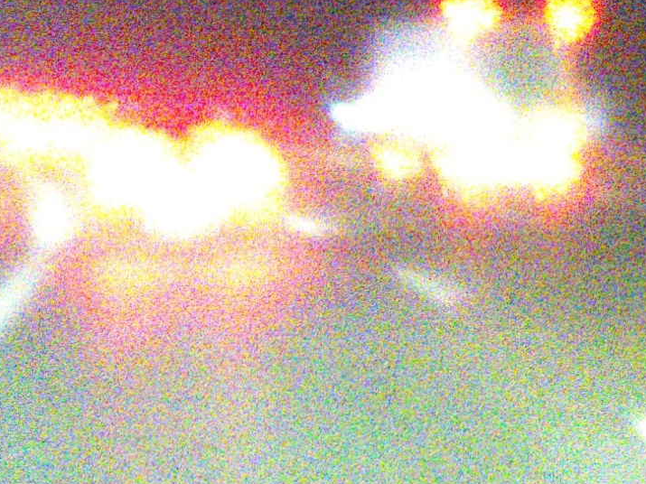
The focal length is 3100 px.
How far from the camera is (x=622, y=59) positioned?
6715 cm

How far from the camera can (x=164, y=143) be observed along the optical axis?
116 feet

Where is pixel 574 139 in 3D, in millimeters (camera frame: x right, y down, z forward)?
(5445, -2204, 67173)

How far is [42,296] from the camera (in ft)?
93.6

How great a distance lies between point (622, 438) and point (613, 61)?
51803 millimetres

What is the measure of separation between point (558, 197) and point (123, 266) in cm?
3260

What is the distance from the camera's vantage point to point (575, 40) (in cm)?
6699

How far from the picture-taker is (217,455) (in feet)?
49.5

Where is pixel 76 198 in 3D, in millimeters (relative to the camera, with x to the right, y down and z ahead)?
(-2820, -498, 35365)

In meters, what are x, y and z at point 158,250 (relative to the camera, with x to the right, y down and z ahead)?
(-1.88, 0.10, 35.49)

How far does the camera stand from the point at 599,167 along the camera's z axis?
2645 inches

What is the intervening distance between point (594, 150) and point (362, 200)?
32229 mm

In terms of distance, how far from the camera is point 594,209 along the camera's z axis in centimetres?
6716

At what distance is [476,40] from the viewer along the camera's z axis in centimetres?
6693

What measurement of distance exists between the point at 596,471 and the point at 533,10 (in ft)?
174

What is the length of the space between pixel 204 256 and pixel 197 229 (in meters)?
0.35

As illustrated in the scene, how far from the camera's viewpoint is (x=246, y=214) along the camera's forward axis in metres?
35.4
